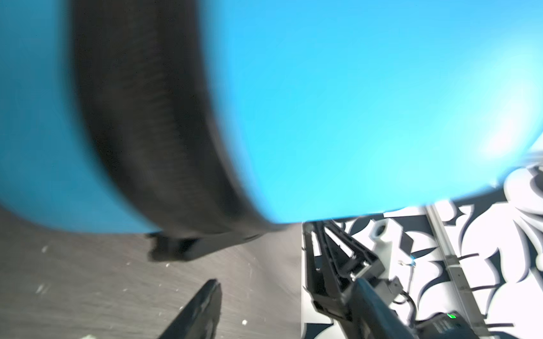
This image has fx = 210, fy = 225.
Q1. How far back from the lens is the spot at pixel (124, 328) (metres)? Use a full sentence.
A1. From the lens, the spot at pixel (124, 328) is about 0.147 metres away.

Q2. Given the spot at pixel (221, 333) and the spot at pixel (93, 307), return the one closer to the camera. Use a full sentence.
A2. Depth-wise, of the spot at pixel (221, 333) and the spot at pixel (93, 307), the nearer is the spot at pixel (93, 307).

Q3. how far apart the spot at pixel (67, 330) and the spot at pixel (221, 333)
[metres] Use a full sentence.
A3. The spot at pixel (67, 330) and the spot at pixel (221, 333) are 0.166 metres apart.

Q4. quick q: the spot at pixel (67, 330) under 0.05 metres from the cam? Write 1 for yes and 0 for no.
A4. 0

Q5. So how far away from us is the spot at pixel (536, 195) in this picture (metres)? Use a full sentence.
A5. The spot at pixel (536, 195) has a depth from the camera of 0.635 metres.

Q6. which one is more distant the spot at pixel (355, 309) or the spot at pixel (476, 310)
Use a full sentence.
A6. Given the spot at pixel (355, 309) and the spot at pixel (476, 310), the farther one from the lens is the spot at pixel (476, 310).

